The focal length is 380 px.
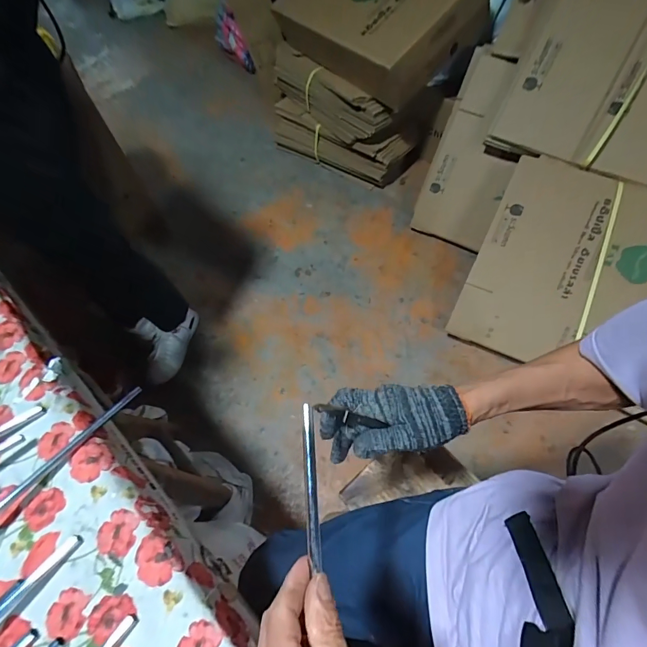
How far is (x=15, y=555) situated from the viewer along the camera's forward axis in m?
0.377

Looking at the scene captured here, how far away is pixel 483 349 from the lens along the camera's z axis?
4.154 feet

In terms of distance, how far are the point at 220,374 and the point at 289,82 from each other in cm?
125.5

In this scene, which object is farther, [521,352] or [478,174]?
[478,174]

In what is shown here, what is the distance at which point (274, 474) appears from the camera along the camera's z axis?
3.663 feet

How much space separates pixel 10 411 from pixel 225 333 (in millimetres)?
935

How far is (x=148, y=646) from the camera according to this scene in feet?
1.103

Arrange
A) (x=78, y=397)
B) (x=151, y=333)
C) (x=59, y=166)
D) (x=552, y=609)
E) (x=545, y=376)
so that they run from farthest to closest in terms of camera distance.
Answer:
(x=151, y=333) → (x=59, y=166) → (x=78, y=397) → (x=545, y=376) → (x=552, y=609)

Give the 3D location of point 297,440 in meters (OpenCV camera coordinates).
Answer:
(-0.079, 0.354, 1.152)

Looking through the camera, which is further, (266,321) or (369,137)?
(369,137)

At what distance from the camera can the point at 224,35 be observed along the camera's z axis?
2.144 metres

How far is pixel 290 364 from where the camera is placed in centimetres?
127.5

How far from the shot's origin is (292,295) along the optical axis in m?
1.420

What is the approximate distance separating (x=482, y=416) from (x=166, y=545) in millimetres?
343

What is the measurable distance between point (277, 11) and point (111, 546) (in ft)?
5.634

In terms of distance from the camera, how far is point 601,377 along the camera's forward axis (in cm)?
39.2

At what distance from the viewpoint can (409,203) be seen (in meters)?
1.646

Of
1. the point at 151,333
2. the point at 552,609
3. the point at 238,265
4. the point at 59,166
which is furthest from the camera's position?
the point at 238,265

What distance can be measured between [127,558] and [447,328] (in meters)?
1.098

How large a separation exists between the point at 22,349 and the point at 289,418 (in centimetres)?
79.0

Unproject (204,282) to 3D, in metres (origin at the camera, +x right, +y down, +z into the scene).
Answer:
(-0.459, -0.158, 1.472)

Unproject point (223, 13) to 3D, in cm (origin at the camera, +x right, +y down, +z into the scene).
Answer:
(-53.2, -165.6, 203.1)
